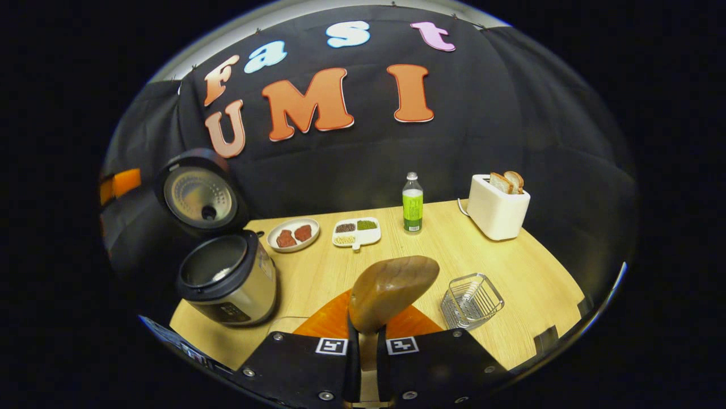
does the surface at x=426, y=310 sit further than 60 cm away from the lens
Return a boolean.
false
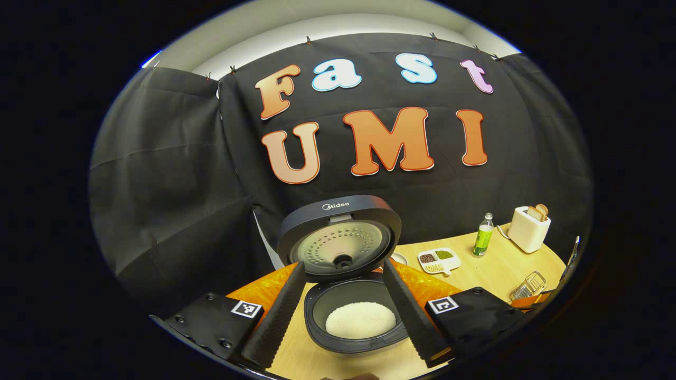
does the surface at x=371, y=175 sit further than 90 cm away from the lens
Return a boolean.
false
